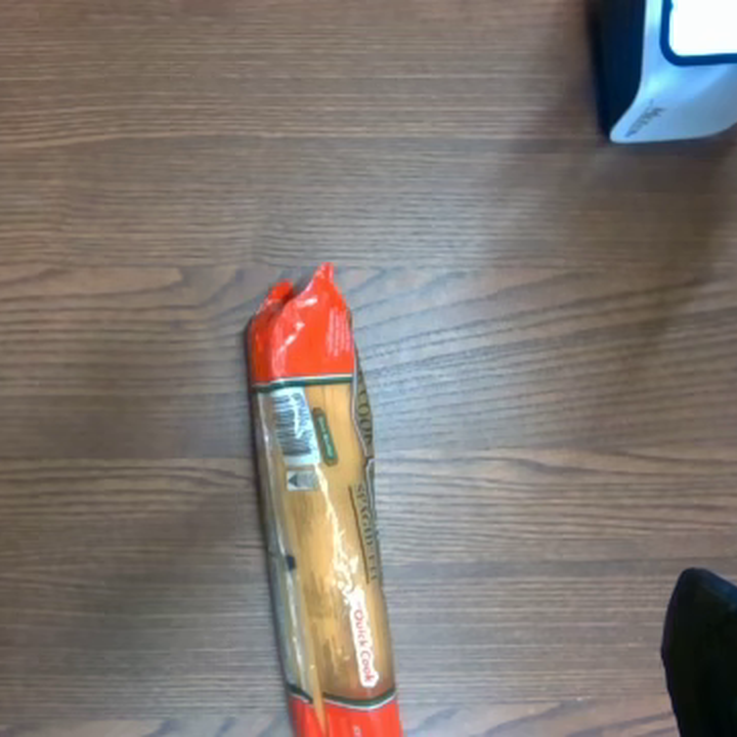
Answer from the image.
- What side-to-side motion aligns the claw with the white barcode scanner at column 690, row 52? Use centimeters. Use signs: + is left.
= -23.0
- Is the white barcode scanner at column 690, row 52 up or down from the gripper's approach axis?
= up
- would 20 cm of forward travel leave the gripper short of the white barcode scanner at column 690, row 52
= Yes
